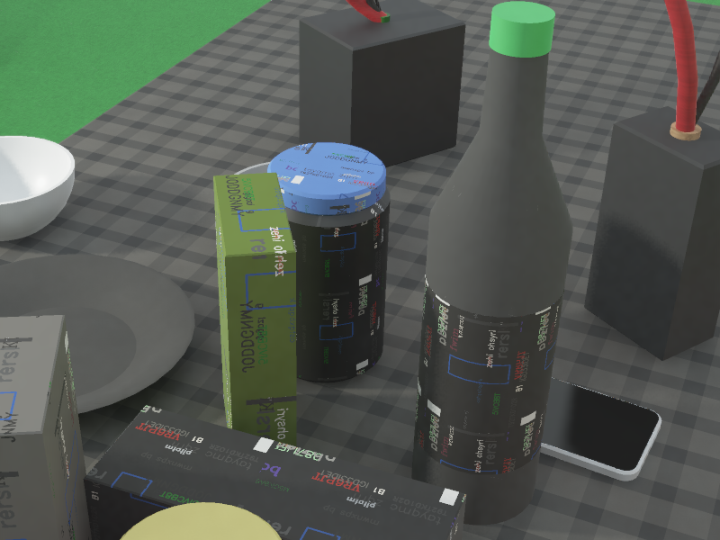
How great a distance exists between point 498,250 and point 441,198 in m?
0.046

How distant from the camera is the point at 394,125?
1036 millimetres

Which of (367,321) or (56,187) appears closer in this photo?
(367,321)

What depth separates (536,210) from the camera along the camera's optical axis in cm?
57.5

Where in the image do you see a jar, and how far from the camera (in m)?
[337,256], 0.724 m

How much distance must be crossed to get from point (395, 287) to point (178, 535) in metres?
0.397

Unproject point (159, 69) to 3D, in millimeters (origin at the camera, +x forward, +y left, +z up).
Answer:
(3021, 529, 529)

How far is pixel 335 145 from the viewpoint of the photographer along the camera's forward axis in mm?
763

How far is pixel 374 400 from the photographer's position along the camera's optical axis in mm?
771

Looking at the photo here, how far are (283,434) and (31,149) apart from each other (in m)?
0.430

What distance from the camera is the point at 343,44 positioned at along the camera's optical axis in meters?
0.979

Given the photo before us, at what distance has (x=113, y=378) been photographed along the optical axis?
777 millimetres

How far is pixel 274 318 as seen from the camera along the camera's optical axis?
629 mm

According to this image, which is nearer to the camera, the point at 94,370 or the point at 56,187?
the point at 94,370

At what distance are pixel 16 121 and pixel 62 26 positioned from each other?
2.055 ft

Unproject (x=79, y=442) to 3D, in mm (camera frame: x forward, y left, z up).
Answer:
(605, 148, -91)

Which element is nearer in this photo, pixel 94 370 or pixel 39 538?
pixel 39 538

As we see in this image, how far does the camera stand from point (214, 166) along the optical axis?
1050 mm
